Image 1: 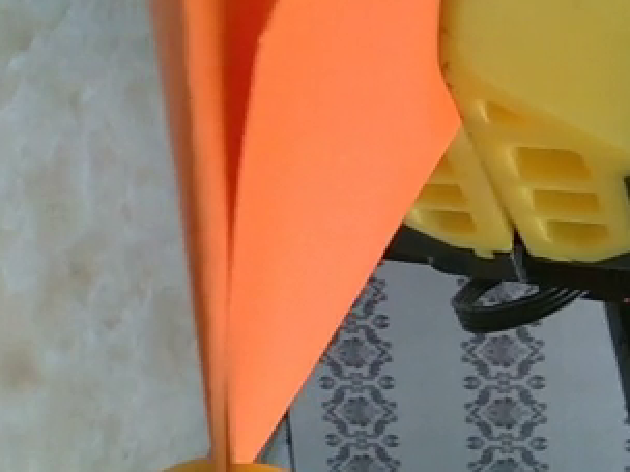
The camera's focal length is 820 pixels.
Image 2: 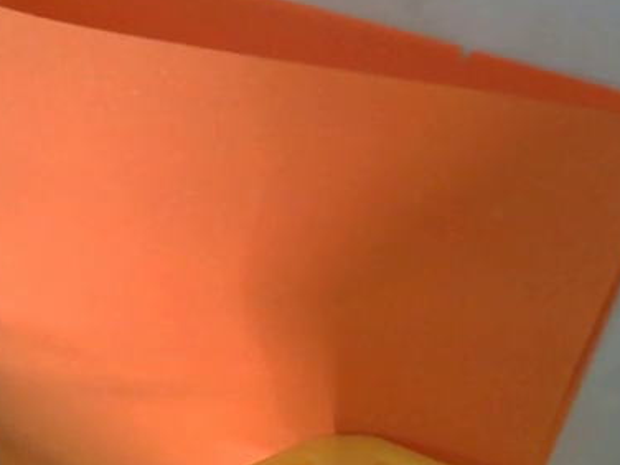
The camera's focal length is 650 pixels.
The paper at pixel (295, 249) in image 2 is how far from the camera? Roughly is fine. 82 millimeters
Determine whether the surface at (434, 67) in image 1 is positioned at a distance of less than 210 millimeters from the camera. Yes
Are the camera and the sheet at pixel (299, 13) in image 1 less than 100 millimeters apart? Yes
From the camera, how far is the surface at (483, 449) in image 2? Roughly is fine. 81 millimeters
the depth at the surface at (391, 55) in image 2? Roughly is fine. 73 millimeters
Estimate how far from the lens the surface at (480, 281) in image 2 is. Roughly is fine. 74 millimeters
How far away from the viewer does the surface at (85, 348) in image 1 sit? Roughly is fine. 393 millimeters
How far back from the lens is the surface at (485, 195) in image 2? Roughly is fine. 70 millimeters
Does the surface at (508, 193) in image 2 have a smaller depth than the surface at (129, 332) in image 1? Yes
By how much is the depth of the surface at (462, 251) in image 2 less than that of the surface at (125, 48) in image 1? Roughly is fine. 384 millimeters
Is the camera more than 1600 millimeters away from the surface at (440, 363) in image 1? No
